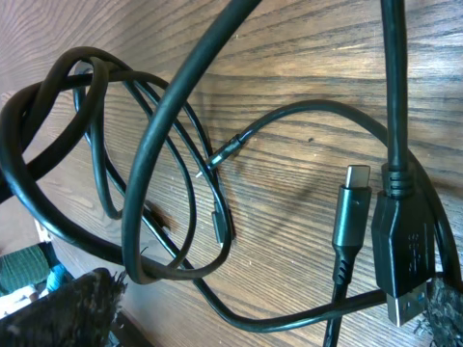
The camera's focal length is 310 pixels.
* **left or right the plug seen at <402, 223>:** right
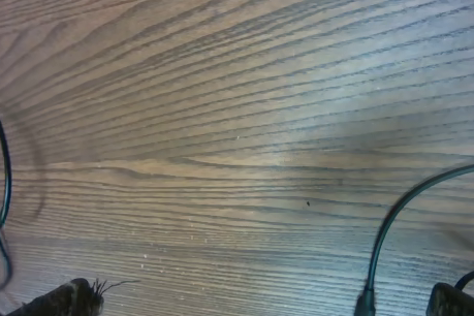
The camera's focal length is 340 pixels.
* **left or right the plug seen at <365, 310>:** right
